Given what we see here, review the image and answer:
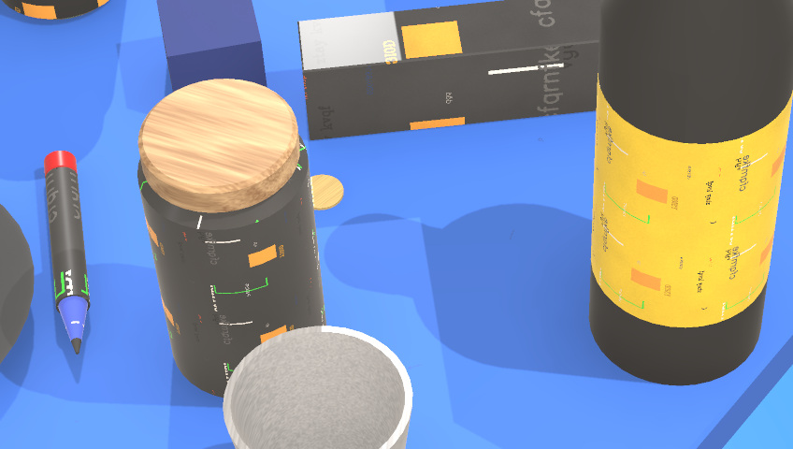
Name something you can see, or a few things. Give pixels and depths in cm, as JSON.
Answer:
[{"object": "marker", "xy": [67, 242], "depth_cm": 95.0}, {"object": "box", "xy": [449, 65], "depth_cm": 97.9}]

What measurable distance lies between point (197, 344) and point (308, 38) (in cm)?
18.2

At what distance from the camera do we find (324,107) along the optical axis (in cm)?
99.1

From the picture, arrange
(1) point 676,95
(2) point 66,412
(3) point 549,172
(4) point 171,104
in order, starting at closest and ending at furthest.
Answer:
(1) point 676,95 < (4) point 171,104 < (2) point 66,412 < (3) point 549,172

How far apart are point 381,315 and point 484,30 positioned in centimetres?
15.1

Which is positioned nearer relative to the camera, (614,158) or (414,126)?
(614,158)

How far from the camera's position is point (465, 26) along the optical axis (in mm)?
988

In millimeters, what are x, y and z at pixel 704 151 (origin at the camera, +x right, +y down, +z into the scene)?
(117, -28, 790)

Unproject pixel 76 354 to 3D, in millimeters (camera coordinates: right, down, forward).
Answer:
(-141, 57, 917)

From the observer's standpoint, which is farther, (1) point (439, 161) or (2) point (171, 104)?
(1) point (439, 161)

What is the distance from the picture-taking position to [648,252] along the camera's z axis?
84.1 centimetres

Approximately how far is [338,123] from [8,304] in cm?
18.2

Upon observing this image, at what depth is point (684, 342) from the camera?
0.877 metres

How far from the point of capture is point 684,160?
31.30 inches

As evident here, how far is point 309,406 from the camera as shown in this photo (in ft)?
2.796

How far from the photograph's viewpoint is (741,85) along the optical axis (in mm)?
767

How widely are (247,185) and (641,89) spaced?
15.6 cm

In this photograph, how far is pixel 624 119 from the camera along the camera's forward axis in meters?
0.798
